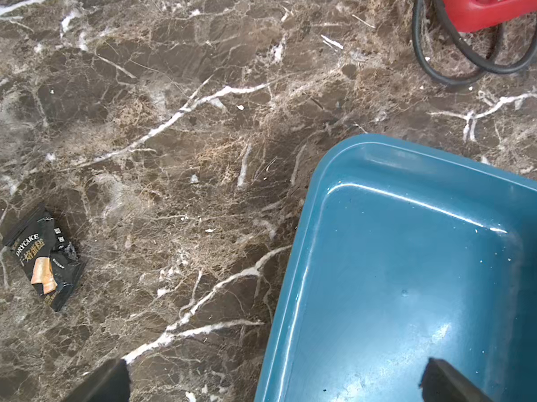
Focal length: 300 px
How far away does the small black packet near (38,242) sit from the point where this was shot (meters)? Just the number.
0.258
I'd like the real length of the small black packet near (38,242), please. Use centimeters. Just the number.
7.7
